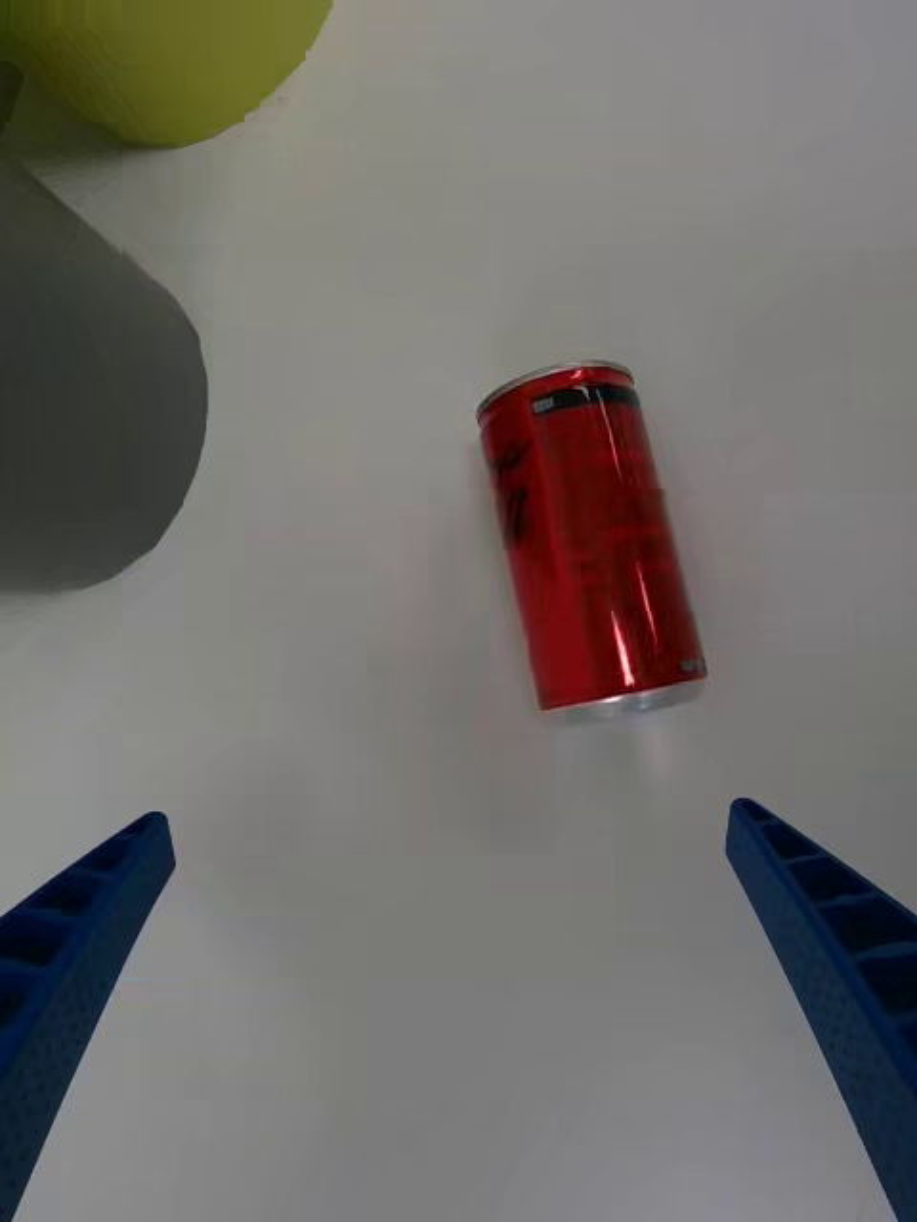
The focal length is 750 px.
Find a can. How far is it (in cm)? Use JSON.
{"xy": [589, 541], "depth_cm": 21.8}
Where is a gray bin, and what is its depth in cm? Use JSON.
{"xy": [79, 421], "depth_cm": 25.7}
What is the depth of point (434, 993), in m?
0.273
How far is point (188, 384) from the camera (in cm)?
31.1
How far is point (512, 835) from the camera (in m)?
0.267
